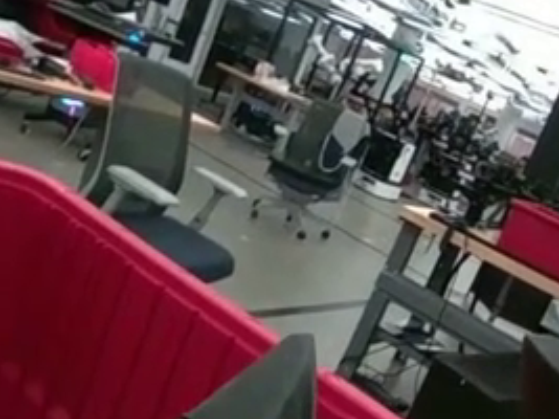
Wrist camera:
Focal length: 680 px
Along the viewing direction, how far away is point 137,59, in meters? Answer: I'd estimate 2.487 meters.
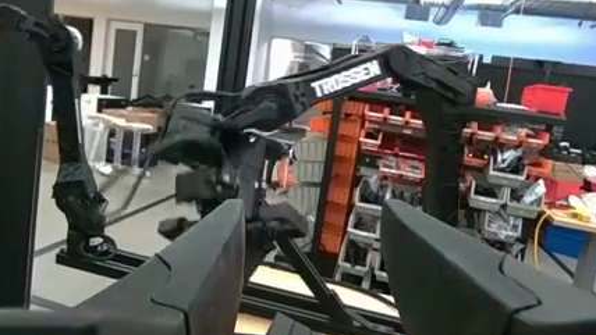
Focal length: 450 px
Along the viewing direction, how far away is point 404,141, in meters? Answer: I'd estimate 2.260 meters.
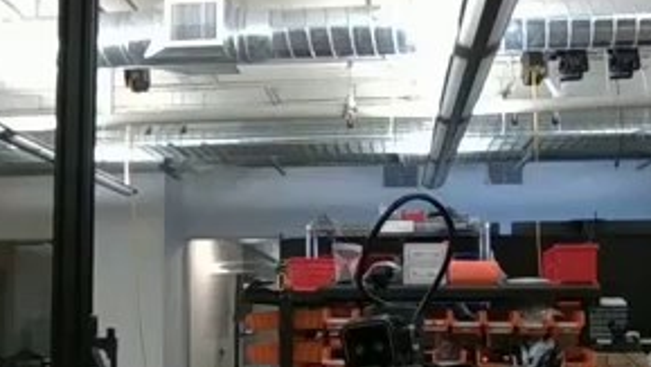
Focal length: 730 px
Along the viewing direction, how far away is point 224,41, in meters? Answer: I'd estimate 3.755 meters.
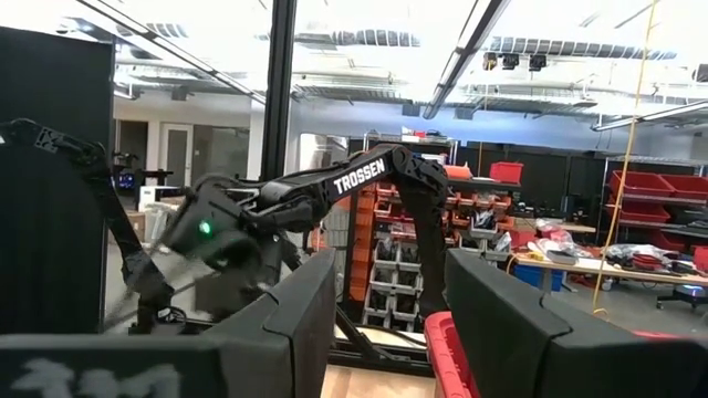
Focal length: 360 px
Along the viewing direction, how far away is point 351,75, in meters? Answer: I'd estimate 4.665 meters.
